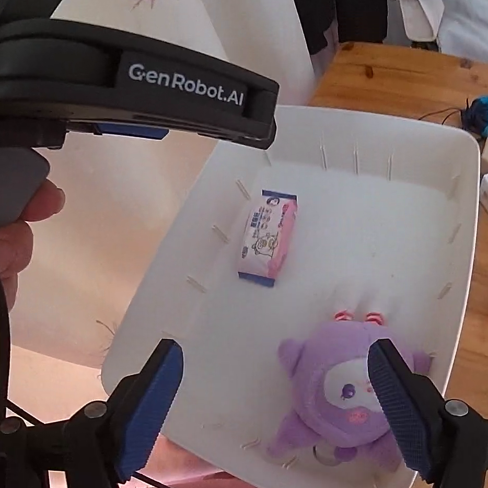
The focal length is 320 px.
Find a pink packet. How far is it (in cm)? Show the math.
Pixel: (269, 226)
Edges: (244, 233), (290, 242)
Size in the image = sqrt((290 - 244)^2 + (242 - 233)^2) = 47 px
Actual size ≈ 4.5 cm
Distance from the camera = focal length * actual size / size in the image = 320 * 4.5 / 47 = 30.6 cm
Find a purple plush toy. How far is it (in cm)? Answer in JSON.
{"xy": [336, 408], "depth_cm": 18.5}
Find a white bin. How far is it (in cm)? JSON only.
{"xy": [385, 190], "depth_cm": 29.1}
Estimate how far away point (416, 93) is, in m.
0.359
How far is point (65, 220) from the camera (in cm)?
24.5
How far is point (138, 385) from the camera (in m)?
0.083
